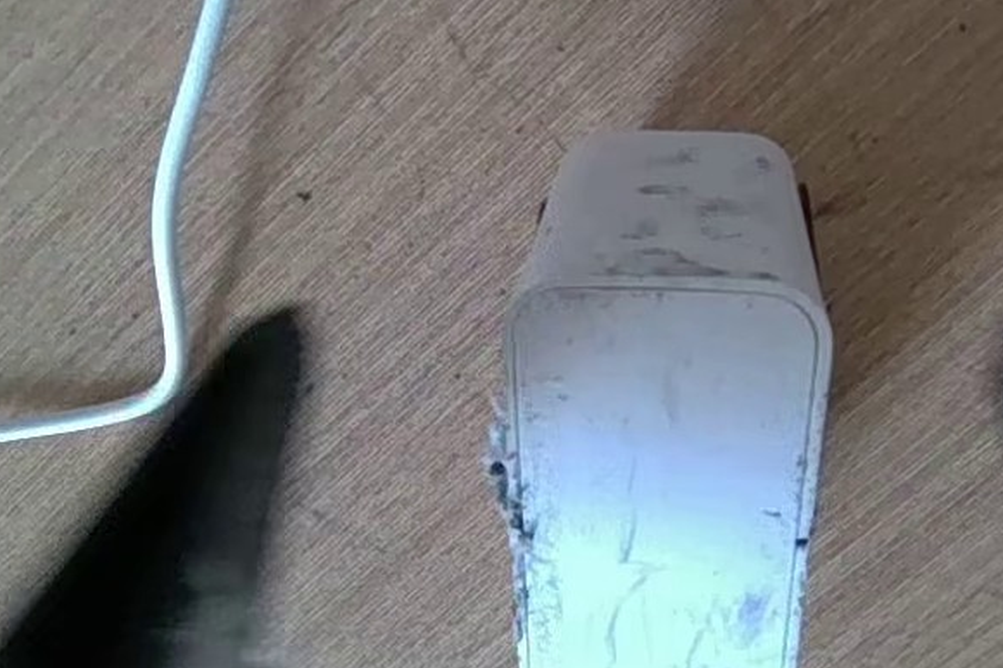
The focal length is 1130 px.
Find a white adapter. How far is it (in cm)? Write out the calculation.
Position in the image: (656, 437)
Edge pixels: (494, 450), (815, 484)
Size in the image = √((815 - 494)² + (484 - 450)²) = 323 px
Physical size ≈ 2.9 cm
Depth = focal length · physical size / size in the image = 1130 · 2.9 / 323 = 10.1 cm
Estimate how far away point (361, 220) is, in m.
0.16
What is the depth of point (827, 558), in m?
0.16
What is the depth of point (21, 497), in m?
0.17
